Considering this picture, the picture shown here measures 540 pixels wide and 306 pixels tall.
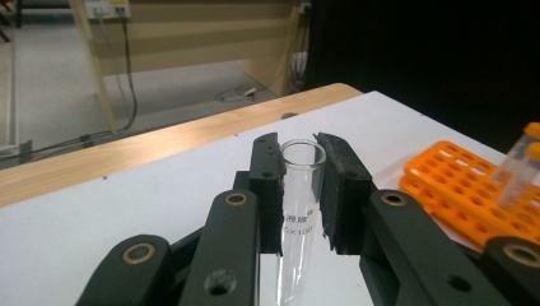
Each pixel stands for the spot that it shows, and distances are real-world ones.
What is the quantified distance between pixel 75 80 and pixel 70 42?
0.890 m

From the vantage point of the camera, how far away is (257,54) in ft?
5.877

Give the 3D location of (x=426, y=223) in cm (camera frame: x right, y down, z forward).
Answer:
(3.6, 1.6, 6.4)

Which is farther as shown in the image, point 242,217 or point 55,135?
point 55,135

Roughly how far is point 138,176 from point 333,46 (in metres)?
1.346

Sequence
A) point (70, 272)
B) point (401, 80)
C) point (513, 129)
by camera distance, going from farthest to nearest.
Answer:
point (401, 80) > point (513, 129) > point (70, 272)

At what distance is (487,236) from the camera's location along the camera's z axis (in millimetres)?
318

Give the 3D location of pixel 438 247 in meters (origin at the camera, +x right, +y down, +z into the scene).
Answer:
(0.034, 0.019, 0.056)

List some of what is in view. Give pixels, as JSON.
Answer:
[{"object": "clear uncapped glass test tube", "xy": [297, 211]}]

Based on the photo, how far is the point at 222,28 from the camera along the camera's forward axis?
5.099 feet

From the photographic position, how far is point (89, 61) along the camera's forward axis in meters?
1.355

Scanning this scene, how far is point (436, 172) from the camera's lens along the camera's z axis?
358 mm

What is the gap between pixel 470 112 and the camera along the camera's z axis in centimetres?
102.9

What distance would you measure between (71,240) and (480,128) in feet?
4.057

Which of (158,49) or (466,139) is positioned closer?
(466,139)

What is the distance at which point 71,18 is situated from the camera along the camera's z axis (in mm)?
3180

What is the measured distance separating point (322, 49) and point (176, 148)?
124.5 centimetres

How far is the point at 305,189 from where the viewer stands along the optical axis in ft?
0.305
